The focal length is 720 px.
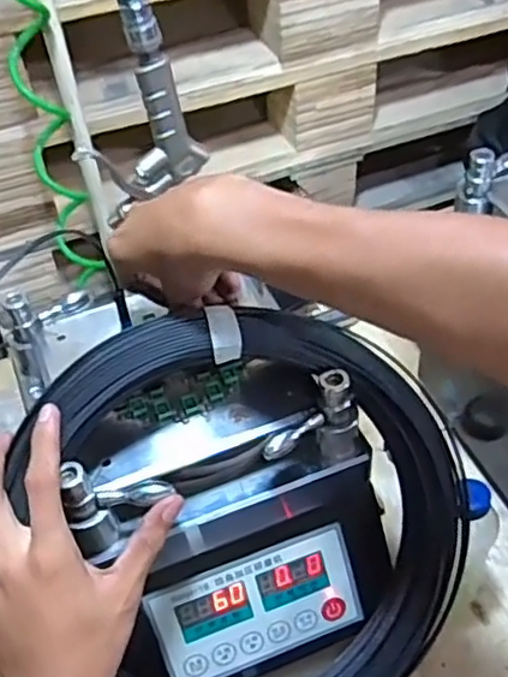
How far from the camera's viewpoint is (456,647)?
2.003 feet

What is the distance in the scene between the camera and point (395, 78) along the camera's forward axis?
1259mm

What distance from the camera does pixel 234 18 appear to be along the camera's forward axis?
109.7cm

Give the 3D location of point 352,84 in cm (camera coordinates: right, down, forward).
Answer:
(13.0, -32.1, 100.2)

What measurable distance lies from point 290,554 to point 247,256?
9.24 inches

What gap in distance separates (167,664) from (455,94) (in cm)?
91.7

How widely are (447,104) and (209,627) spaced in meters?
0.869

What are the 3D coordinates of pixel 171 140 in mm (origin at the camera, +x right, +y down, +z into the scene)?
(-63, -149, 595)

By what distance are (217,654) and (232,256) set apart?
29.4 cm

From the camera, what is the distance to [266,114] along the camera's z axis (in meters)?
1.114

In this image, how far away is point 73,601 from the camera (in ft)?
1.293

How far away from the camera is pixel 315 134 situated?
3.433 feet

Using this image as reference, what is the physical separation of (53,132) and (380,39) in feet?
1.534

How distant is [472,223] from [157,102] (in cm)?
32.5

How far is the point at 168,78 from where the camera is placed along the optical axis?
0.572m

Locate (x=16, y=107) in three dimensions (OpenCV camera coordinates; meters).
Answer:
(-0.269, -0.254, 0.882)

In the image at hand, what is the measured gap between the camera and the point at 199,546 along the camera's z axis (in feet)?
2.008

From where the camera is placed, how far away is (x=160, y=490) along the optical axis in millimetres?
442
